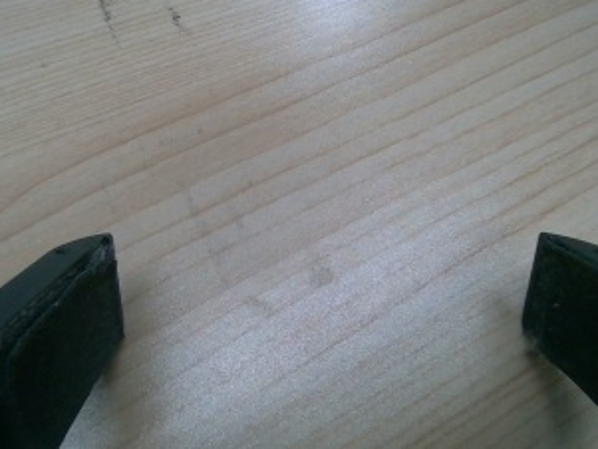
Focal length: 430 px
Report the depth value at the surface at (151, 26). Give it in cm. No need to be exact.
16 centimeters
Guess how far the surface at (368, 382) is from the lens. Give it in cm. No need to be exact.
12 centimeters
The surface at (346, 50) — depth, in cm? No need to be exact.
17 centimeters
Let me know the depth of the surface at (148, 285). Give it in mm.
127 millimeters
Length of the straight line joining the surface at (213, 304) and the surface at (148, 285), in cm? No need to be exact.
2 centimeters
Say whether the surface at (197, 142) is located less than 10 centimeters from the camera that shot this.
no
